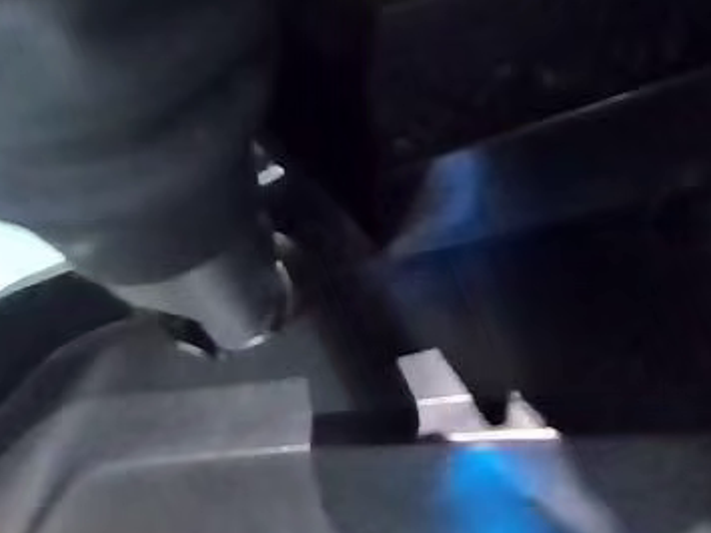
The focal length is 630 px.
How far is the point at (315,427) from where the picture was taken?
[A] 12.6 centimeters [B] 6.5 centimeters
[A] 12.6 centimeters
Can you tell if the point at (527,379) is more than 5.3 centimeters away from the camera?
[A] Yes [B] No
[A] Yes
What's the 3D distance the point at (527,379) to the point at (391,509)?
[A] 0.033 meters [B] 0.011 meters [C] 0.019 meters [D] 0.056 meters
[A] 0.033 meters
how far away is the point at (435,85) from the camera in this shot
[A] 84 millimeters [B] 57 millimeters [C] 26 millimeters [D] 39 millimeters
[A] 84 millimeters
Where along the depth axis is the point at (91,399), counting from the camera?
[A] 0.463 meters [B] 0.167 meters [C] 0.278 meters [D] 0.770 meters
[B] 0.167 meters
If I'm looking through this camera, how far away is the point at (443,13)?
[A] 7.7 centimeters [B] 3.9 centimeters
[A] 7.7 centimeters
